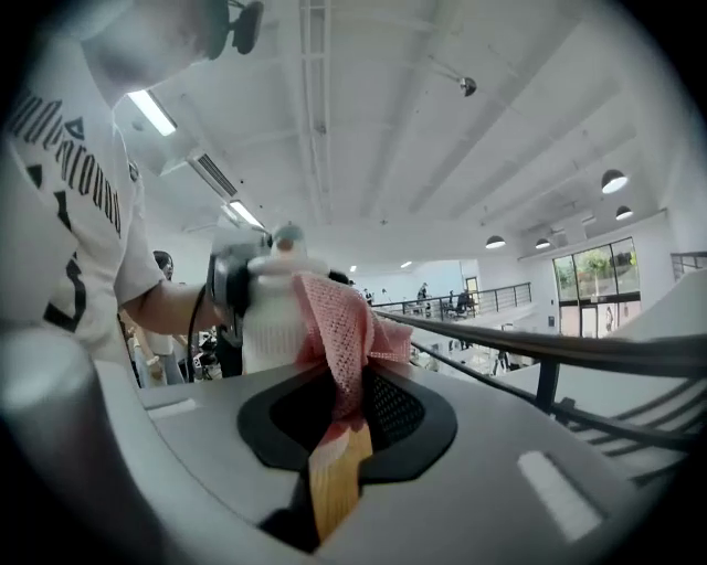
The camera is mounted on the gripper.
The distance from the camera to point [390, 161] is 278 centimeters.
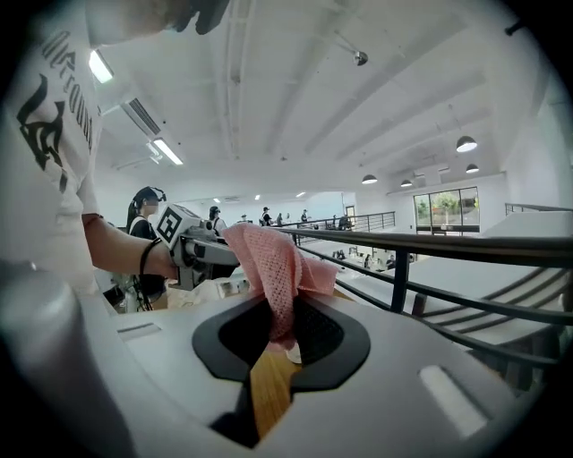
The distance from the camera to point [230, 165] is 418 centimeters.
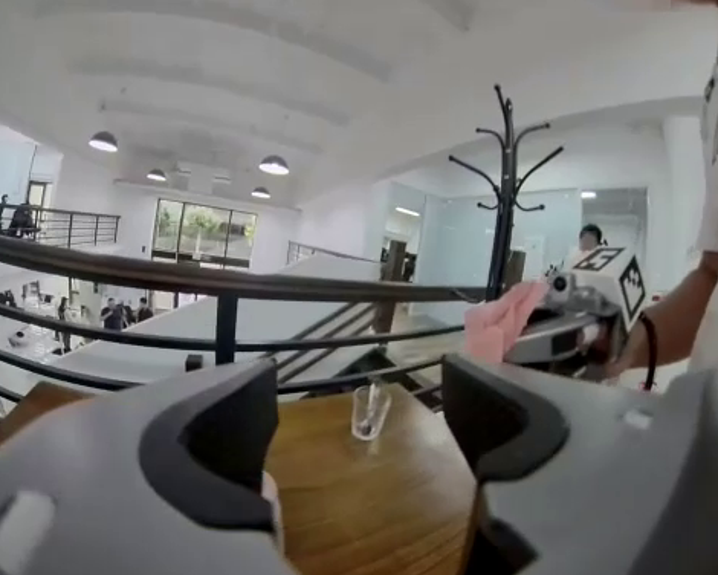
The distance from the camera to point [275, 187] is 615 centimeters.
